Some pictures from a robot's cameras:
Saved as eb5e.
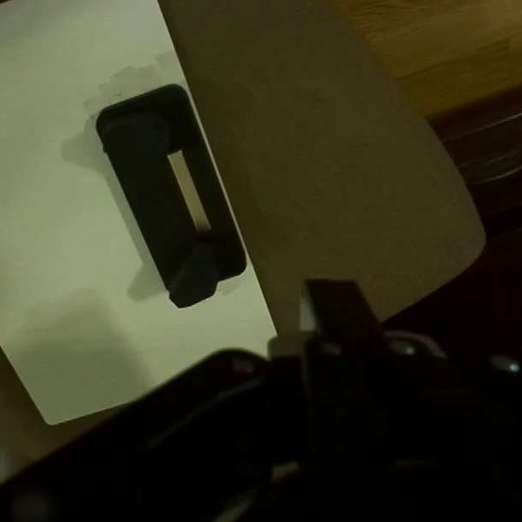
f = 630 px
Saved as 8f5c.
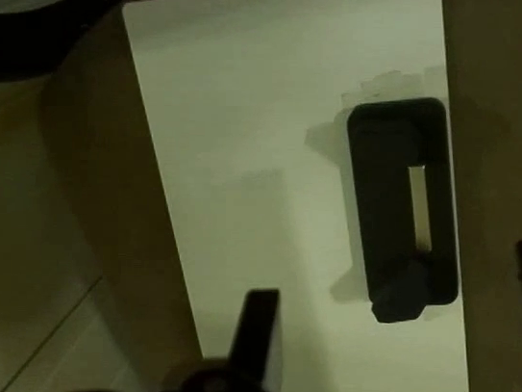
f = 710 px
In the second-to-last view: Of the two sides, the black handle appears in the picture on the left.
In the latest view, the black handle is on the right.
